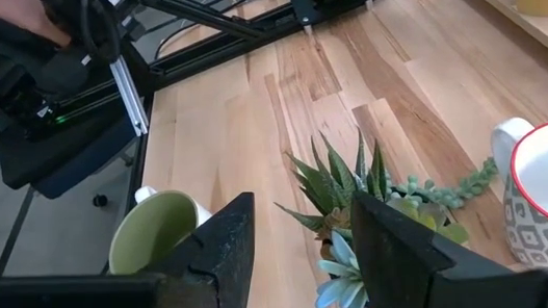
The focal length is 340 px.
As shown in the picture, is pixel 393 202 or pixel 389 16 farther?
pixel 389 16

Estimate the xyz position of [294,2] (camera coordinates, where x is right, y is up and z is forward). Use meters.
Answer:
(0.037, 0.268, 0.590)

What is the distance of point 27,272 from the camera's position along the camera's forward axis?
5.421 feet

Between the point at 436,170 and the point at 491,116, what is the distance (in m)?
0.090

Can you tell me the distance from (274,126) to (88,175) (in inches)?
38.97

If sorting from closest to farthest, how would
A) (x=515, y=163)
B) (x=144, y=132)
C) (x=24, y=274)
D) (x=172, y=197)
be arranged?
(x=515, y=163), (x=172, y=197), (x=144, y=132), (x=24, y=274)

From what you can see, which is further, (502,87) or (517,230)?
(502,87)

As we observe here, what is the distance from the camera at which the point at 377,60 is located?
0.473 m

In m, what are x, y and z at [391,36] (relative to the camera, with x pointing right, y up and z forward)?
(0.173, 0.173, 0.493)

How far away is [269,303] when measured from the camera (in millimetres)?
325

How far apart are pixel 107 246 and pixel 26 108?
1.089 meters

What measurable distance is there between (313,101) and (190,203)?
0.762ft

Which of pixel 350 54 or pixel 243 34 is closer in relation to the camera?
pixel 350 54

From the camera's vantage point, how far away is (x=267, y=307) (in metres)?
0.324

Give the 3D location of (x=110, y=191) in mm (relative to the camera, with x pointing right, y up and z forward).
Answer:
(-860, -199, 1771)

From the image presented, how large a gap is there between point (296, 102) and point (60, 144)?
3.133 ft

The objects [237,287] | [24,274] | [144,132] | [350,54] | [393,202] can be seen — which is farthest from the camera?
[24,274]

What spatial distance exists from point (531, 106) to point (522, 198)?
0.660 feet

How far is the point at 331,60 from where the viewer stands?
0.508 metres

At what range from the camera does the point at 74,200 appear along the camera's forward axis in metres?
1.843

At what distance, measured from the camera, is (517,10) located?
0.373 m

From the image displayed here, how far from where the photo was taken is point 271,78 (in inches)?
20.94

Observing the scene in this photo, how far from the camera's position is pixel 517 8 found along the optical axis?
0.371 m
